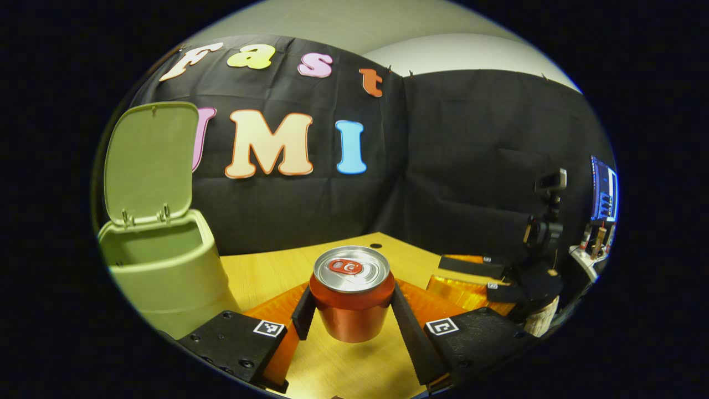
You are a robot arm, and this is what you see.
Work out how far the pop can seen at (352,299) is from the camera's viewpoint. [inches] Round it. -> That's 4 inches.
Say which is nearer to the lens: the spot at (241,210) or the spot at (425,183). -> I'd say the spot at (241,210).
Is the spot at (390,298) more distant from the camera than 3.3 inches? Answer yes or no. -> yes
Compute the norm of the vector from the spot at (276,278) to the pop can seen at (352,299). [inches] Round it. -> Estimated: 19 inches.
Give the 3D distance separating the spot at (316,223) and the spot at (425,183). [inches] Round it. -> Looks like 23 inches.
